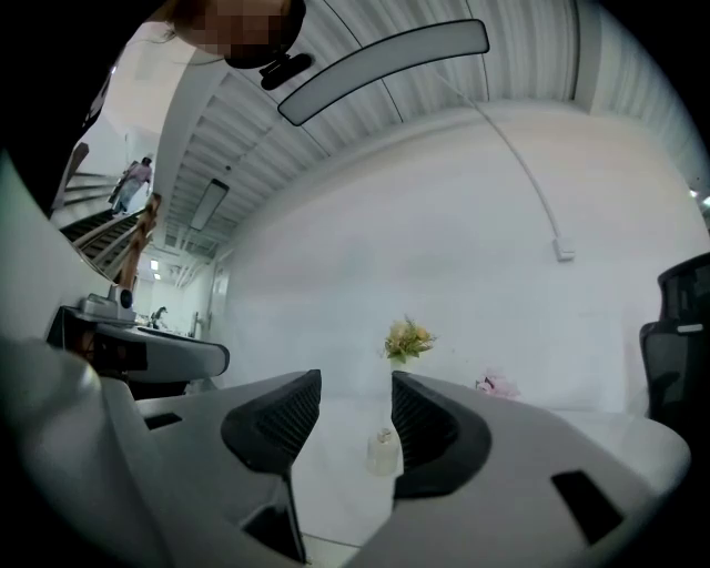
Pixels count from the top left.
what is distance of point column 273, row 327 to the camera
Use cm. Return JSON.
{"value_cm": 115.8}
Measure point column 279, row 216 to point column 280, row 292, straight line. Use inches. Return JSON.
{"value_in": 32.3}
